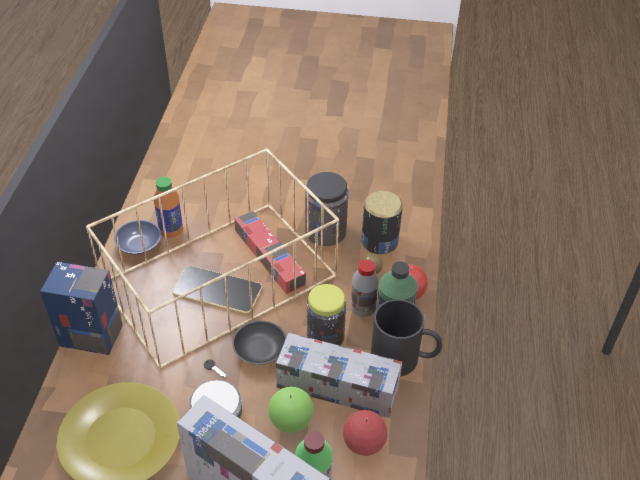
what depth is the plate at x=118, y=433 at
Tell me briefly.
Approximately 1.35 m.
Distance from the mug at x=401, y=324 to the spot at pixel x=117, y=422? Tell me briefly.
Just about 0.51 m.
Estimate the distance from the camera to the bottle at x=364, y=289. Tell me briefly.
It's 1.48 m away.
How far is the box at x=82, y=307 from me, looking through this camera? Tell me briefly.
Maybe 1.38 m.
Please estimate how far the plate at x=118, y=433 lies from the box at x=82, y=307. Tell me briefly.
It comes to 0.21 m.
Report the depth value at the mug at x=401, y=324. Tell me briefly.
Its depth is about 1.46 m.
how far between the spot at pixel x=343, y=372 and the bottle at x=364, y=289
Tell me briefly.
It comes to 0.18 m.
